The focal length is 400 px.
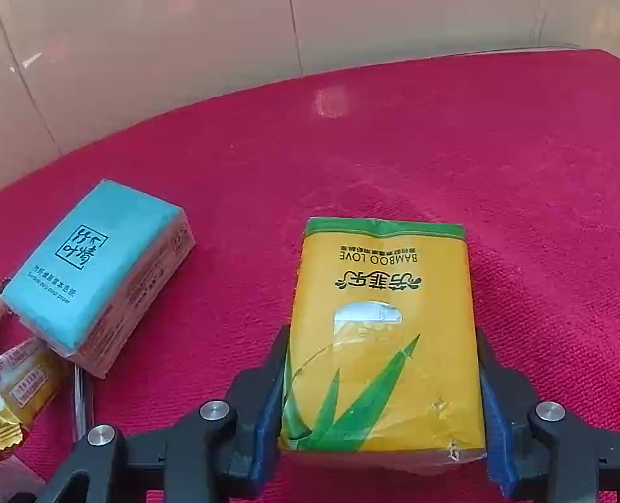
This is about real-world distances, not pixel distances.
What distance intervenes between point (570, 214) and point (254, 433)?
146 millimetres

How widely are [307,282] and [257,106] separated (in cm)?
16.1

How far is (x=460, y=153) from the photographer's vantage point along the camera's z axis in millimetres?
174

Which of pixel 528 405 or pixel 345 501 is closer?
pixel 528 405

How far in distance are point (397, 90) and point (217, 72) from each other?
0.403 ft

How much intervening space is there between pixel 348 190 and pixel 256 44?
5.55 inches

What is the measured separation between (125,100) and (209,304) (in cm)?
18.4

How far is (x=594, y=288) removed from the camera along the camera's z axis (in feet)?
0.387

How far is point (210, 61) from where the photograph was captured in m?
0.241

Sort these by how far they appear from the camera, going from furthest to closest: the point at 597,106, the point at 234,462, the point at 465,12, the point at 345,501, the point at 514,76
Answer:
the point at 465,12 → the point at 514,76 → the point at 597,106 → the point at 345,501 → the point at 234,462

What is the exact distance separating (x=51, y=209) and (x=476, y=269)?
0.808ft

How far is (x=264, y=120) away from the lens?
8.72 inches

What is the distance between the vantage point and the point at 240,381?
9.4cm

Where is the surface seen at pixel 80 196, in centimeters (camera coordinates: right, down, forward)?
(-14.6, -3.2, 21.7)

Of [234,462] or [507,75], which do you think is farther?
[507,75]

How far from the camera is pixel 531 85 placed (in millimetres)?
204

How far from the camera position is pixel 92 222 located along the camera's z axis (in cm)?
14.4

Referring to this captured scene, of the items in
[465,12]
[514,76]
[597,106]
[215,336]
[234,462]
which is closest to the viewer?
[234,462]

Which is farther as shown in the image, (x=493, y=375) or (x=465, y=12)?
(x=465, y=12)

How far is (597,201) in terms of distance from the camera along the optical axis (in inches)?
5.53

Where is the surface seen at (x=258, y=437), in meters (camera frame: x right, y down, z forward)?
(-0.012, 0.039, 0.077)

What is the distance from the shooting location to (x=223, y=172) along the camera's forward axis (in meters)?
0.198

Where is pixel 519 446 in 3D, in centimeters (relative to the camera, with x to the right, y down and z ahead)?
(4.1, 4.1, 6.6)
